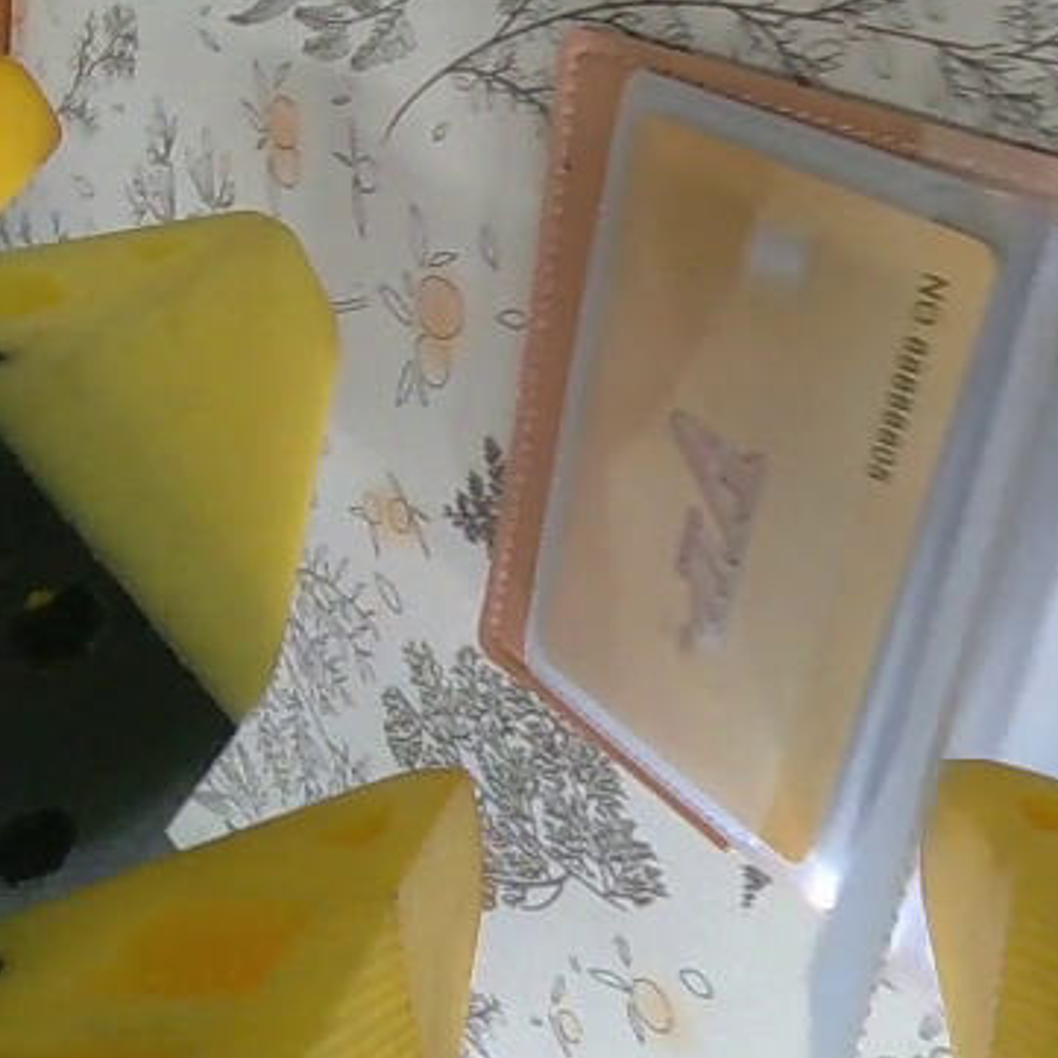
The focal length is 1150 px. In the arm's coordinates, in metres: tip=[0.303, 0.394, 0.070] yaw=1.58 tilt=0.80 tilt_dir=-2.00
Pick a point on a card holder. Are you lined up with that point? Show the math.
Card holder: at (936, 441)
Where the gripper would land if it went straight down: (1017, 638)
Offset right in the image: about -0.011 m
Offset up in the image: about 0.022 m
Image right, in the arm's axes = (cos(yaw), sin(yaw)) = (cos(1.58), sin(1.58)) = (-0.009, 1.000)
Image up, in the arm's axes = (-sin(yaw), cos(yaw)) = (-1.000, -0.009)
Move = offset right * image right + offset up * image up = -0.011 * (-0.009, 1.000) + 0.022 * (-1.000, -0.009) = (-0.022, -0.011) m
Target = tip + move = (0.303, 0.394) + (-0.022, -0.011) = (0.281, 0.383) m
Distance to move = sqrt((-0.022)^2 + (-0.011)^2) = 0.025 m
Lined up (within 0.02 m)? 0.025 >= 0.02, so no
